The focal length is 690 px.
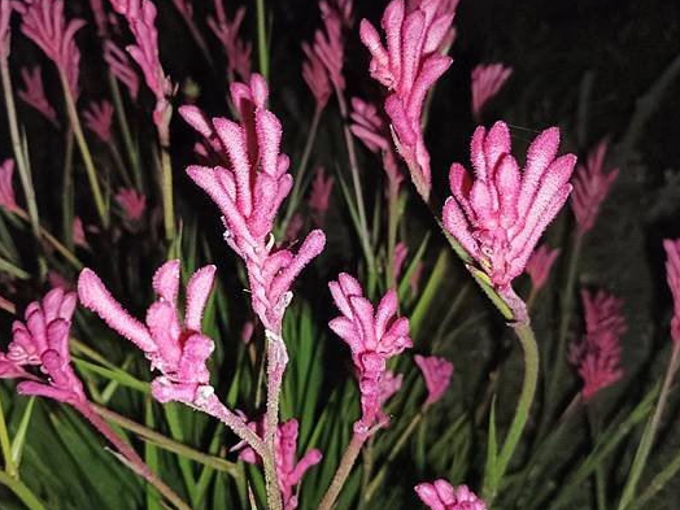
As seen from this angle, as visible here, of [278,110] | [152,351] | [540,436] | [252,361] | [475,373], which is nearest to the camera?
[152,351]

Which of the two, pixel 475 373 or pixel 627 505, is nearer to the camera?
pixel 627 505

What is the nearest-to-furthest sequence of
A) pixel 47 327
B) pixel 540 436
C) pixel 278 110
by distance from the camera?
pixel 47 327 < pixel 540 436 < pixel 278 110

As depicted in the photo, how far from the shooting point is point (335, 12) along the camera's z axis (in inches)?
32.3

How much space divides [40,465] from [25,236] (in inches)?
22.4

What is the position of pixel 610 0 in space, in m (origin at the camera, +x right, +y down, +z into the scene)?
(0.43, -0.40, 1.11)

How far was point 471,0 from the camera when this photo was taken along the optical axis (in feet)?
4.20

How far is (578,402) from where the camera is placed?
81 centimetres

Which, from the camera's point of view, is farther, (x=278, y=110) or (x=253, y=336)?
(x=278, y=110)

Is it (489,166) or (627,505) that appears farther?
(627,505)

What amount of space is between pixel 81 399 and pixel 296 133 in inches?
39.9

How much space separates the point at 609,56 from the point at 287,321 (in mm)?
667

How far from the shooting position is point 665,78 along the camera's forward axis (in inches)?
40.4

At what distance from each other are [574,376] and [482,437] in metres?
0.20

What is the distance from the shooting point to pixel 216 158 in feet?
1.68

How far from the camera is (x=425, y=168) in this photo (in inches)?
16.4

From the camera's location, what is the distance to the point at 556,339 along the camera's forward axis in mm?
984

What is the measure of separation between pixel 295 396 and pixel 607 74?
2.31 ft

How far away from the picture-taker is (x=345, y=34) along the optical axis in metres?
0.82

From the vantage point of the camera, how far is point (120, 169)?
41.6 inches

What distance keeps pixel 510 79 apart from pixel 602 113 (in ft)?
0.57

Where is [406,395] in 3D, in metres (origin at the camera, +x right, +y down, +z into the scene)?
(0.08, 0.17, 0.85)

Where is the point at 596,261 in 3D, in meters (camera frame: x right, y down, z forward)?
(0.38, 0.01, 1.04)
